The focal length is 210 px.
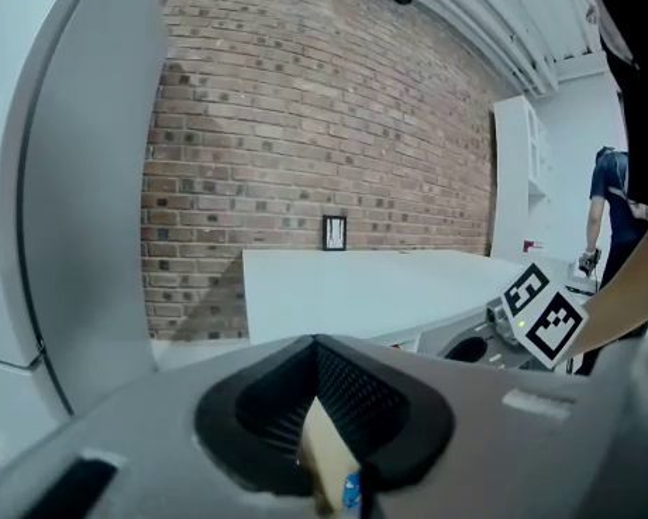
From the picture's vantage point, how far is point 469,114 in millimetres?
1167

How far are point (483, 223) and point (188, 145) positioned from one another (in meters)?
1.932

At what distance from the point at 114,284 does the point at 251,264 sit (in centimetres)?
38.3

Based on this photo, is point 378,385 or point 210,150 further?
point 210,150

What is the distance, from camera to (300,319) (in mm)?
335

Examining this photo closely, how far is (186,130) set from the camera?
1.937 ft

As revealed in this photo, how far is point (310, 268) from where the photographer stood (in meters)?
0.632

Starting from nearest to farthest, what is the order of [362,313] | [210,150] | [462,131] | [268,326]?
[268,326]
[362,313]
[210,150]
[462,131]

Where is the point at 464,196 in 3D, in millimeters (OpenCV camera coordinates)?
(956, -401, 1268)

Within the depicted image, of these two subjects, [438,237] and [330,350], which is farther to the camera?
[438,237]

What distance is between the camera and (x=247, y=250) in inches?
30.52

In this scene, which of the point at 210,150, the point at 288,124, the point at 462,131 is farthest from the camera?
the point at 462,131

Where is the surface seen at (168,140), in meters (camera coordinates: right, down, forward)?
(-0.556, -0.414, 0.573)

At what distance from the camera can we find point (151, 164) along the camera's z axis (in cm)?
57.0

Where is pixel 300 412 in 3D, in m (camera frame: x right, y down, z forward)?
(-0.010, 0.073, 0.091)

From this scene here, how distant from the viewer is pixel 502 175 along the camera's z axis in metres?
1.288

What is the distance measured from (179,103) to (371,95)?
0.851m

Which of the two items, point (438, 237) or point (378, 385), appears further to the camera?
point (438, 237)

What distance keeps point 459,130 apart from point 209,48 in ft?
4.955

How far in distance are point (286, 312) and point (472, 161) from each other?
1631mm

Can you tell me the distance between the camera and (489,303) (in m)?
0.225

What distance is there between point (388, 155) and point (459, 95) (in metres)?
0.909

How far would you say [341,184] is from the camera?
0.886 metres
